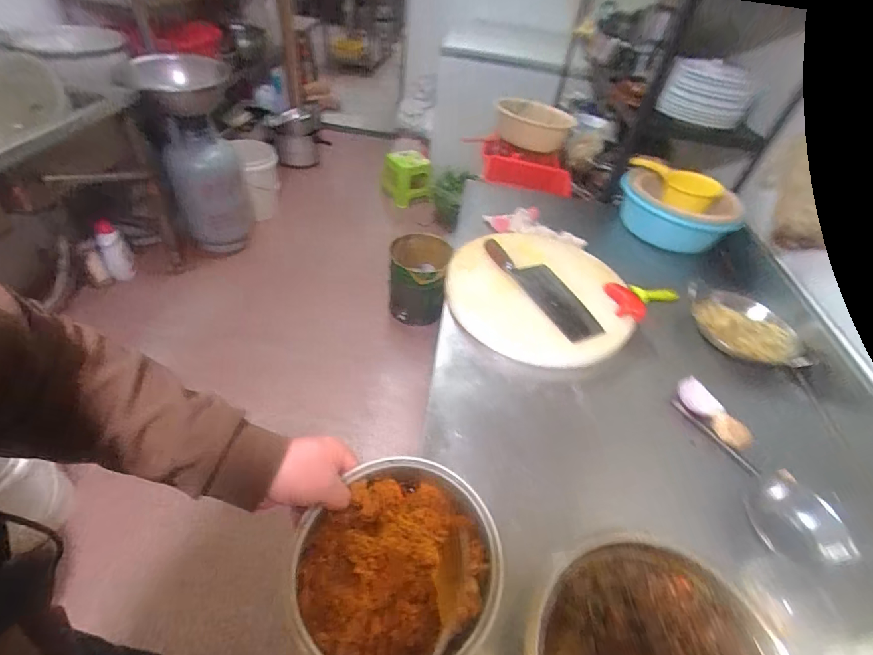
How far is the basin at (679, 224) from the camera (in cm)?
128.5
